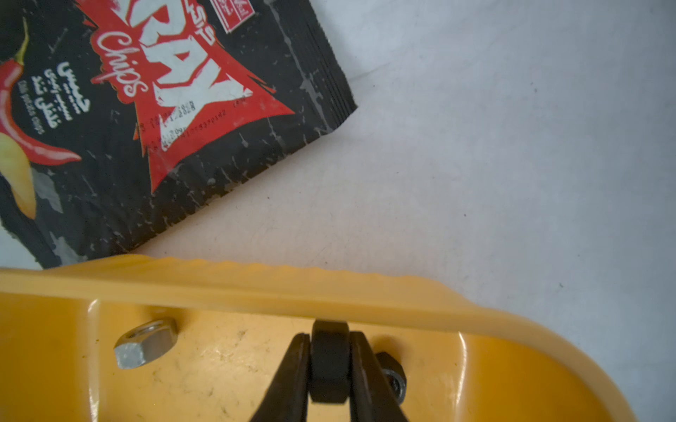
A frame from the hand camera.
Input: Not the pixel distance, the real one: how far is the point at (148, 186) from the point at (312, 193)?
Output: 8.4 centimeters.
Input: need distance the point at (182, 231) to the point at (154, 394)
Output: 9.3 centimeters.
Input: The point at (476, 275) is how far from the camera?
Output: 12.5 centimeters.
